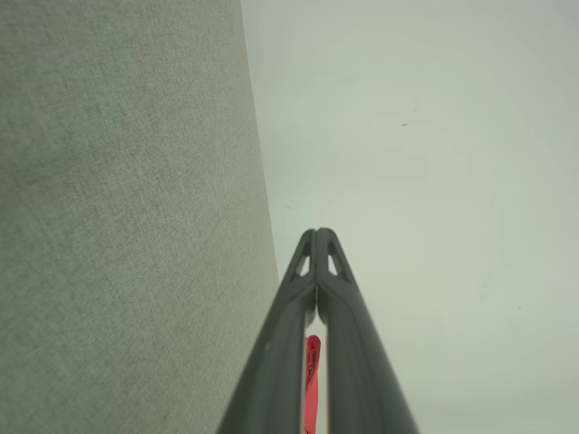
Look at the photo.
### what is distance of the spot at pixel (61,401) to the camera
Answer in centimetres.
14.0

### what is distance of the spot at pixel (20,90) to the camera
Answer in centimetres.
12.6

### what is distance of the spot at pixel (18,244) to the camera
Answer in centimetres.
12.6

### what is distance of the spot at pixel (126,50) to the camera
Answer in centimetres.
18.3

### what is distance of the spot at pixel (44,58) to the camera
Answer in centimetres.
13.5

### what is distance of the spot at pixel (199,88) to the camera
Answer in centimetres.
27.2

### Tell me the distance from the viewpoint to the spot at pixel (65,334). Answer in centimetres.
14.4

